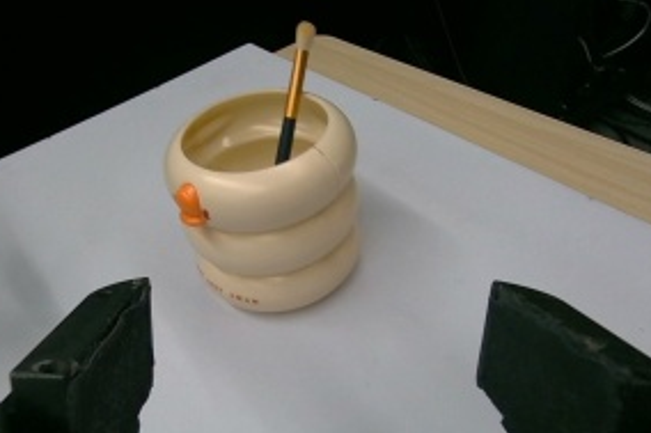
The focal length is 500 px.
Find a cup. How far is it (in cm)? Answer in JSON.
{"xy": [269, 211], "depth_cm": 24.0}
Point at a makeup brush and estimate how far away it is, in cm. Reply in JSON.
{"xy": [283, 147], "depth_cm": 29.4}
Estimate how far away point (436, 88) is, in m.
0.49
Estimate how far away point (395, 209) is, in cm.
34.6
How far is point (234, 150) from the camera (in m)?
0.31
